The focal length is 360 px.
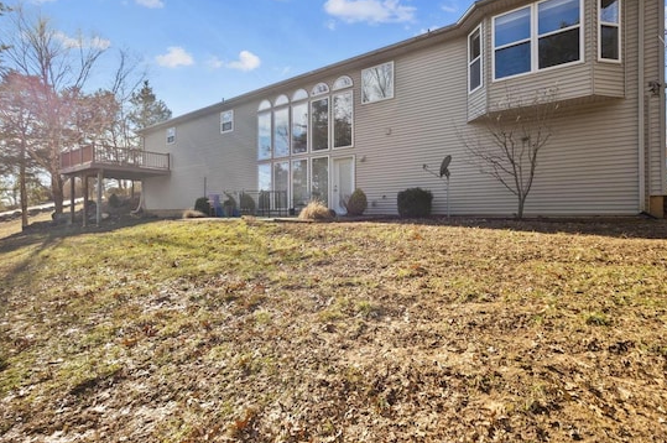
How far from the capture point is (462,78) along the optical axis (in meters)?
10.5

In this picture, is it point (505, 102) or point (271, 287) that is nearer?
point (271, 287)

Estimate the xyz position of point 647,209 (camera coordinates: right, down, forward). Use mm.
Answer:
(7250, -267, 7933)

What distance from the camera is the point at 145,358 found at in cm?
347

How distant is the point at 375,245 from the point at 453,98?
6.60 meters

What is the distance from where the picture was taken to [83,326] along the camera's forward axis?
4.42 metres

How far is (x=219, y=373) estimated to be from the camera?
304 cm

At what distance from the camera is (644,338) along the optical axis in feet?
8.50

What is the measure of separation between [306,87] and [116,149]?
32.1 ft

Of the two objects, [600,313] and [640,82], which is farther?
[640,82]

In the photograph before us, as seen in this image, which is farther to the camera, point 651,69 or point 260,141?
point 260,141

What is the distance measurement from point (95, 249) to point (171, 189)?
1201 cm

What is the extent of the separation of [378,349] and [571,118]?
878 centimetres

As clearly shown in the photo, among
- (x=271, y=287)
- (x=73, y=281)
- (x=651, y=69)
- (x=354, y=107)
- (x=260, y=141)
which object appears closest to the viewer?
(x=271, y=287)

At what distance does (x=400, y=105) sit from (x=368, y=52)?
6.92 feet

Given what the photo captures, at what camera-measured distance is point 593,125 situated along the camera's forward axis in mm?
8531

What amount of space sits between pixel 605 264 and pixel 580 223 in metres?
3.92

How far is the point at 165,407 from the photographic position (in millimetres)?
2717

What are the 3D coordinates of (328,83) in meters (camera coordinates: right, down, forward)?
(-0.15, -5.25, 13.82)

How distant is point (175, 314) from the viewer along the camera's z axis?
436cm

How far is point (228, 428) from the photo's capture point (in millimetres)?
2386

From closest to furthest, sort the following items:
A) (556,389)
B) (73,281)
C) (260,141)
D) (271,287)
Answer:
(556,389), (271,287), (73,281), (260,141)

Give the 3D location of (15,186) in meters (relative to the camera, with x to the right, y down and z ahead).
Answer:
(-22.18, -2.43, 26.03)
